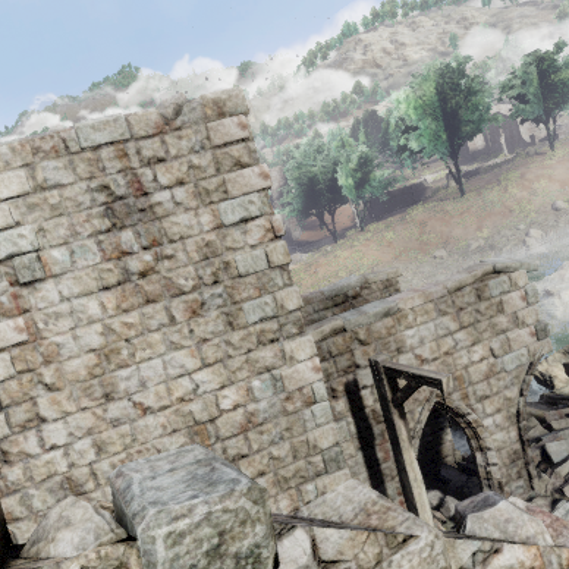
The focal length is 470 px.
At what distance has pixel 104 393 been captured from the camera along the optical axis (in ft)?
22.7

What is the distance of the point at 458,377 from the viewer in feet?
35.5

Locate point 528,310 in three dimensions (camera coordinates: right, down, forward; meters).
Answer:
(5.27, 0.54, 11.38)

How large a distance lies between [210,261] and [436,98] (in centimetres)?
4255

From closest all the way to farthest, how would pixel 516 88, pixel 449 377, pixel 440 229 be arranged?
pixel 449 377, pixel 440 229, pixel 516 88

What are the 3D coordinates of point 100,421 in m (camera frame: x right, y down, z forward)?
(-2.85, 2.10, 6.91)

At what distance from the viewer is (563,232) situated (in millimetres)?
38985

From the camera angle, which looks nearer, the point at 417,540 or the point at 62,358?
the point at 417,540

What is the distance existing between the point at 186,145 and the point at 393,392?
5.47 metres

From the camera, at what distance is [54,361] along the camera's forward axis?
6604mm

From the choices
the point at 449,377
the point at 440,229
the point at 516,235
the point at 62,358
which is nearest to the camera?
the point at 62,358

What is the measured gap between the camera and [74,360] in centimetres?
671

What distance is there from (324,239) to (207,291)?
53.6 m

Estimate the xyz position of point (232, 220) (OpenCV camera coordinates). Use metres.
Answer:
(-0.87, -1.03, 7.46)

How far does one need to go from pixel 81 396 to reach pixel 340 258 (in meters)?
36.6

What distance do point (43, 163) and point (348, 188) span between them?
43.4 meters

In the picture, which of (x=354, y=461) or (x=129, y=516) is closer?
(x=129, y=516)

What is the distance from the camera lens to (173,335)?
286 inches

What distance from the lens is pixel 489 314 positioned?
11.0 metres

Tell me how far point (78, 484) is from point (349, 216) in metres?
64.2

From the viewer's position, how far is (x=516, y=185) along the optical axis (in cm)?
4448

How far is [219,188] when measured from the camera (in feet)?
24.4

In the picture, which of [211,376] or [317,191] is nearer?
[211,376]
